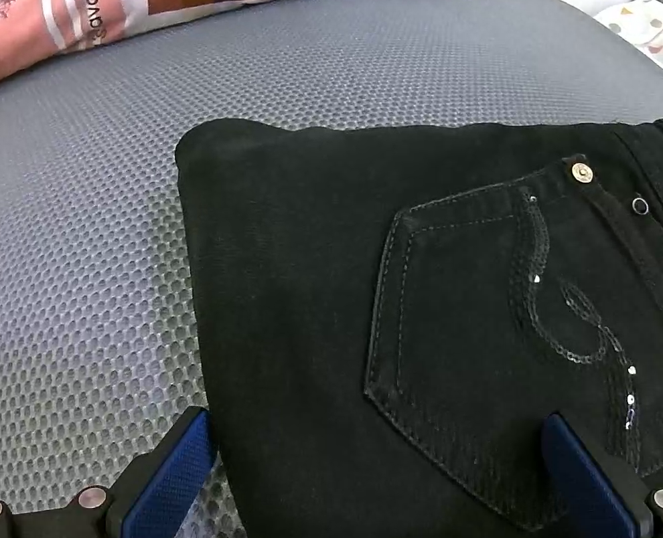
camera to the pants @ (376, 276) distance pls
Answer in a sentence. The estimated depth of the pants @ (376, 276) from the camera is 12.3 centimetres.
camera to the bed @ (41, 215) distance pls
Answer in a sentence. The estimated depth of the bed @ (41, 215) from the camera is 18.5 centimetres.
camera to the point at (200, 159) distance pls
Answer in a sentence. The estimated depth of the point at (200, 159) from the camera is 13.3 centimetres.
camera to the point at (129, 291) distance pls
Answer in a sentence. The estimated depth of the point at (129, 291) from the camera is 15.9 centimetres.
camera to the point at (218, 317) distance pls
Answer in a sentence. The estimated depth of the point at (218, 317) from the camera is 11.9 centimetres.
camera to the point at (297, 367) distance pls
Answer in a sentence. The estimated depth of the point at (297, 367) from the camera is 11.0 centimetres.
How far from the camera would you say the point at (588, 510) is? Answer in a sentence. The z-distance from the camera to the point at (588, 510) is 6.7 centimetres.
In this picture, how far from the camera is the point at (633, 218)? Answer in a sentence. The camera's distance to the point at (633, 218) comes out to 13.4 centimetres.
